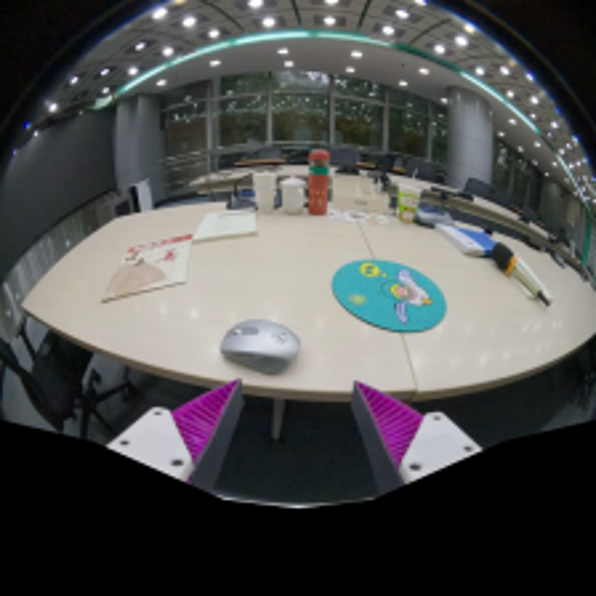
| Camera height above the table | 230 millimetres |
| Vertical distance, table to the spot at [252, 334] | 32 millimetres |
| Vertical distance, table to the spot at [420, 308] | 0 millimetres |
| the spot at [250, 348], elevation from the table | 30 millimetres |
